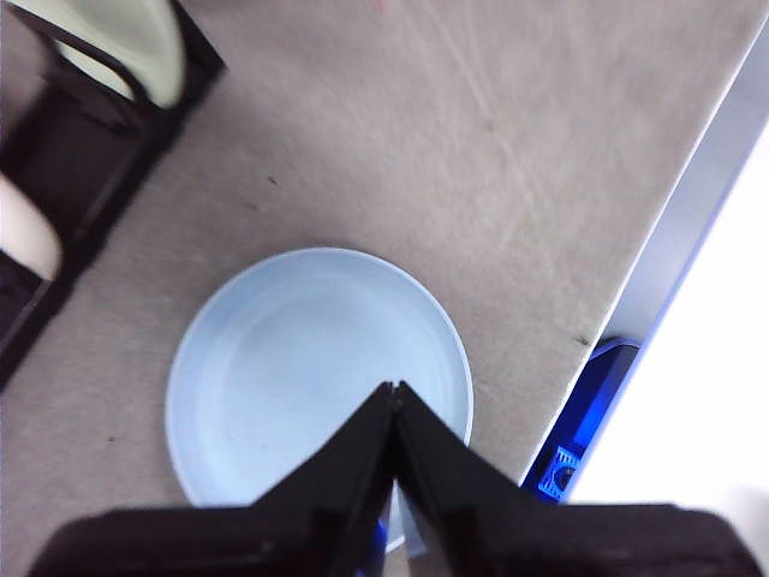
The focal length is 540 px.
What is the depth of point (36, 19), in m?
0.375
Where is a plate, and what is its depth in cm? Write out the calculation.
Pixel: (290, 348)
Endpoints: (166, 406), (453, 326)
Apparent size = √((453 − 166)² + (406 − 326)²) = 298 px
Physical size ≈ 19.7 cm
Distance from the camera = focal length × physical size / apparent size = 540 × 19.7 / 298 = 35.7 cm
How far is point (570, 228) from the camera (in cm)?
37.1
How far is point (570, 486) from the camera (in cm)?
34.9
